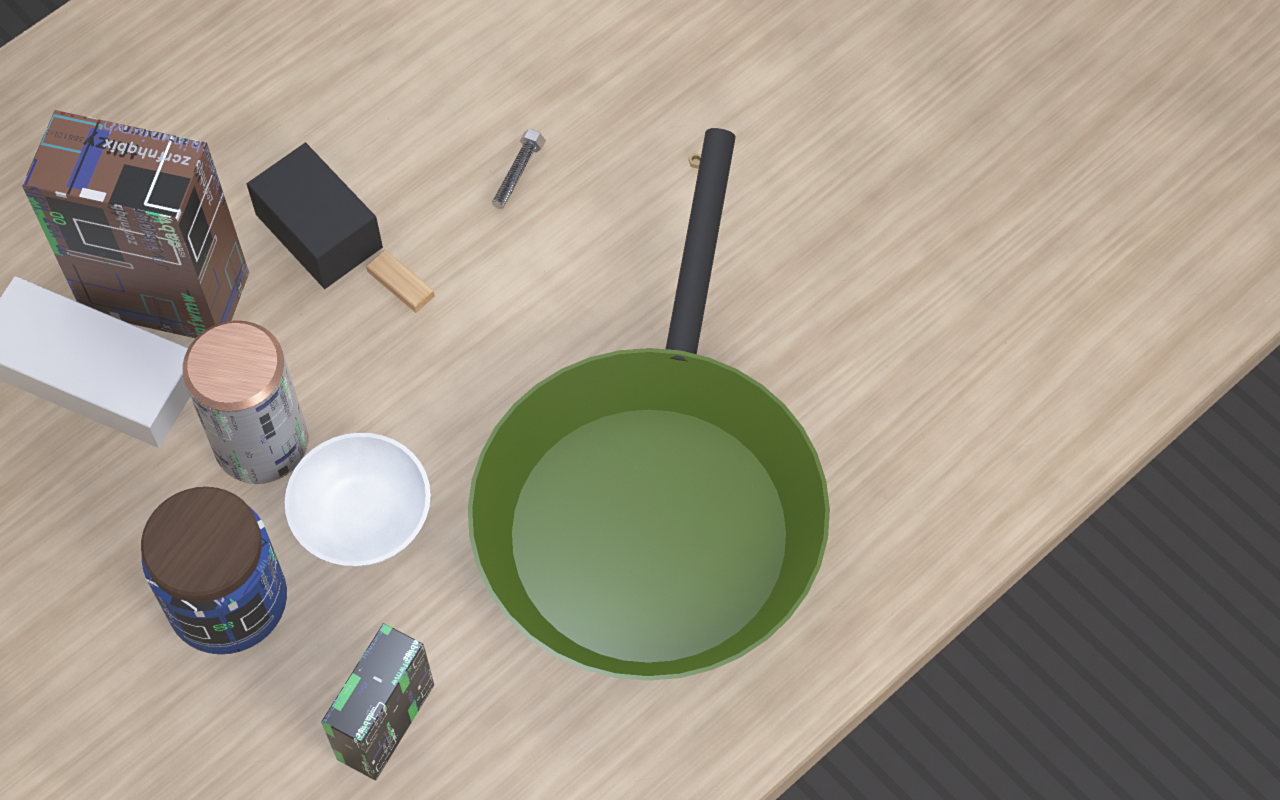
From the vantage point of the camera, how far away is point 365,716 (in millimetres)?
1414

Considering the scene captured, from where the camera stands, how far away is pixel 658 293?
1.636m

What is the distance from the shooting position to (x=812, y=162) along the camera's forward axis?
5.525ft

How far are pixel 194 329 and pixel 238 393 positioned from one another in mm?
159

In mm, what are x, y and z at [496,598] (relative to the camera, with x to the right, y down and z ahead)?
(-93, 129, 1485)

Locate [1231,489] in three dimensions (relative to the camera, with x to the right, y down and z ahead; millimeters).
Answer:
(657, 99, 2534)

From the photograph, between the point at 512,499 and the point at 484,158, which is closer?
the point at 512,499

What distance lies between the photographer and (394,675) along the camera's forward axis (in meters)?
1.426

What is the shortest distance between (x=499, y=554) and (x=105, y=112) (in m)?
0.478

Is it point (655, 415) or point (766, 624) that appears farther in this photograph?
point (655, 415)

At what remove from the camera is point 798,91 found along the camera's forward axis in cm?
171.2

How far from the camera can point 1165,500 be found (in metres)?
2.529

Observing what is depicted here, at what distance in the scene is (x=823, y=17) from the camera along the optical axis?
5.715 ft

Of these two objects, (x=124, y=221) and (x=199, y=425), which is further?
(x=199, y=425)

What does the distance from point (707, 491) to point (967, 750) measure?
0.943m

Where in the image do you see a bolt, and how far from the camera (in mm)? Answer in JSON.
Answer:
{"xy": [518, 166], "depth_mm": 1671}

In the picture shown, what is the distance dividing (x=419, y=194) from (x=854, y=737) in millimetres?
974

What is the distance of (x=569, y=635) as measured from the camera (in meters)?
1.517
